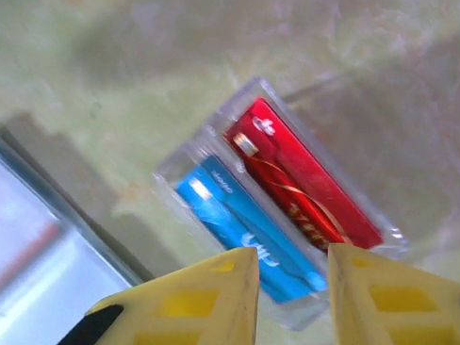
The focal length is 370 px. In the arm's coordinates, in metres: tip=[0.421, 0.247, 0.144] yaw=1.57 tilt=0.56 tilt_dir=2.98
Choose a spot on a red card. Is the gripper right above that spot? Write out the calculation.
Red card: at (303, 175)
Where the gripper would land: (276, 219)
Offset right in the image ≈ 0.013 m
Offset up in the image ≈ 0.020 m
Image right, in the arm's axes = (cos(yaw), sin(yaw)) = (cos(1.57), sin(1.57)) = (0.001, 1.000)
Image up, in the arm's axes = (-sin(yaw), cos(yaw)) = (-1.000, 0.001)
Move = offset right · image right + offset up · image up = 0.013 · (0.001, 1.000) + 0.020 · (-1.000, 0.001) = (-0.020, 0.013) m
New position = tip + move = (0.421, 0.247) + (-0.020, 0.013) = (0.401, 0.260) m
Distance to move = √((-0.020)² + 0.013²) = 0.024 m
Lined up (within 0.02 m)? 0.024 ≥ 0.02, so no
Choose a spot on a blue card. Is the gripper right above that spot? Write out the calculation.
Blue card: at (241, 227)
Where the gripper would land: (276, 219)
Offset right in the image ≈ -0.016 m
Offset up in the image ≈ -0.006 m
Image right, in the arm's axes = (cos(yaw), sin(yaw)) = (cos(1.57), sin(1.57)) = (0.001, 1.000)
Image up, in the arm's axes = (-sin(yaw), cos(yaw)) = (-1.000, 0.001)
Move = offset right · image right + offset up · image up = -0.016 · (0.001, 1.000) + (-0.006) · (-1.000, 0.001) = (0.006, -0.016) m
New position = tip + move = (0.421, 0.247) + (0.006, -0.016) = (0.427, 0.231) m
Distance to move = √(0.006² + (-0.016)²) = 0.017 m
Lined up (within 0.02 m)? 0.017 < 0.02, so yes
